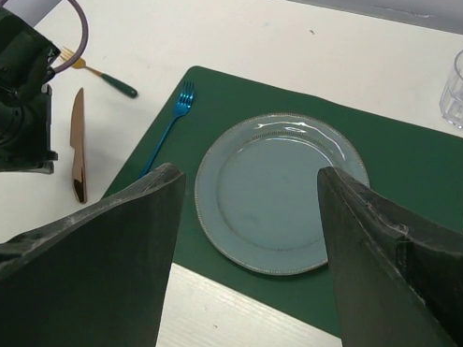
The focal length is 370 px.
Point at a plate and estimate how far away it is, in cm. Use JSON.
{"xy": [256, 198], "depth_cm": 47.4}
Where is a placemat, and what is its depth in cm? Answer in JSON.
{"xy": [419, 167], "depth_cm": 48.7}
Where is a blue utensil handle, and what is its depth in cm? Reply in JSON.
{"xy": [161, 140], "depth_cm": 54.0}
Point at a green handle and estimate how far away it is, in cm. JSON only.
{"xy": [123, 88], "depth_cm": 60.3}
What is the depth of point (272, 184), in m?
0.483
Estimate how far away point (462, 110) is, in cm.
49.3
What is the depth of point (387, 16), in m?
0.683
